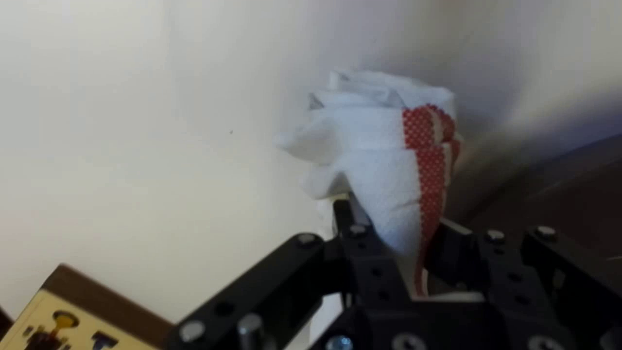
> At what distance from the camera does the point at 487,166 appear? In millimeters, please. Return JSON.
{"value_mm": 233}
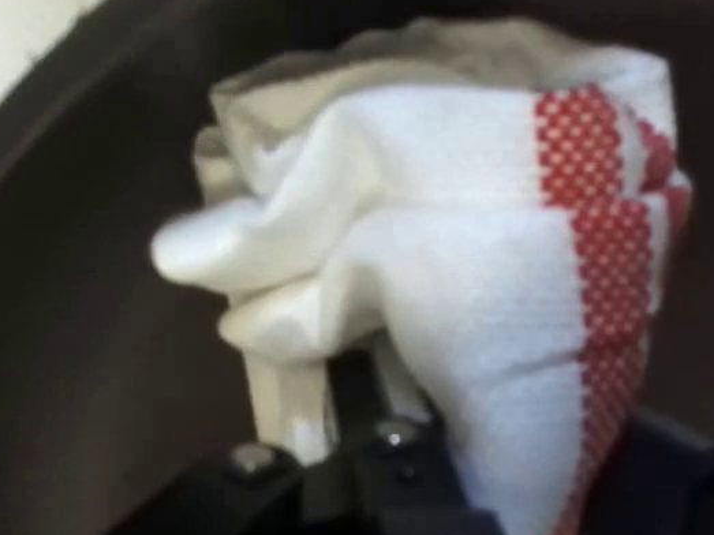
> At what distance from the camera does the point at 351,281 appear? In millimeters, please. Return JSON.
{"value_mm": 138}
